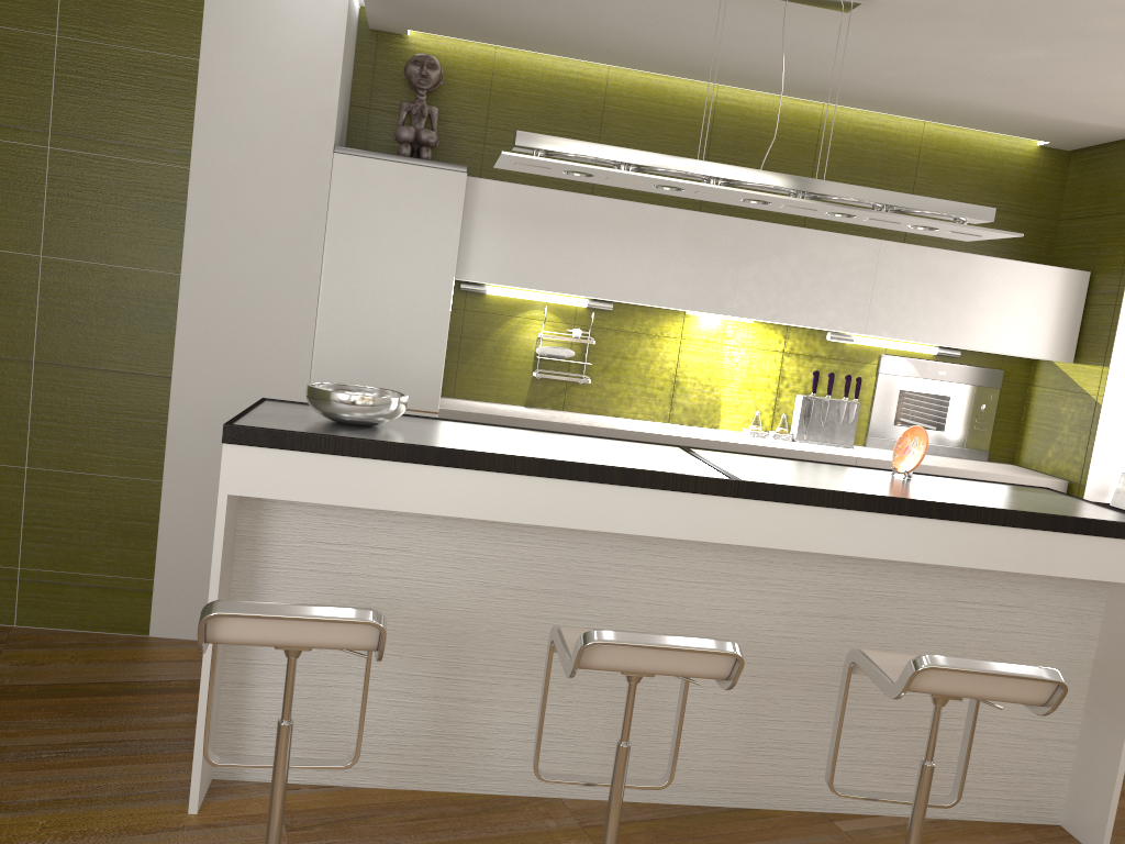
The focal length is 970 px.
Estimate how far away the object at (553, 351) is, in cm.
450.2
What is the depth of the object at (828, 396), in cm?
465.3
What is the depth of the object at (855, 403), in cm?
467.4
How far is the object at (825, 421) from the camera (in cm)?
471.0
